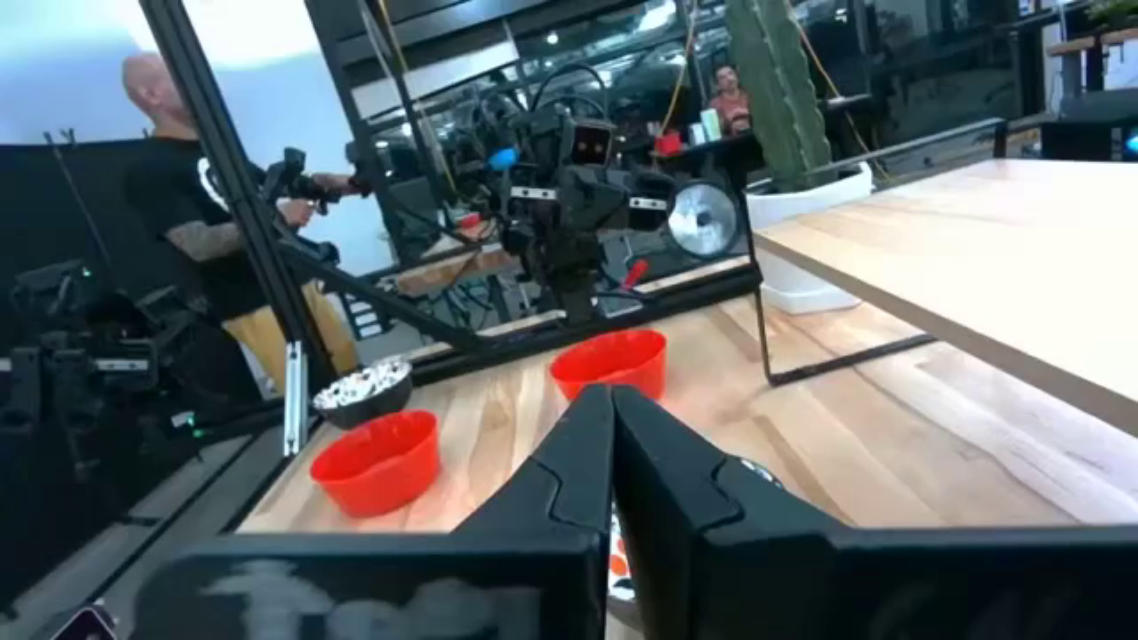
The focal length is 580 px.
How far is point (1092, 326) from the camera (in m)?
0.19
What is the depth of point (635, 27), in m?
3.26
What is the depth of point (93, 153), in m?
2.21
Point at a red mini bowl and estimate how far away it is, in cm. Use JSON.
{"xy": [388, 445], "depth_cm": 58.2}
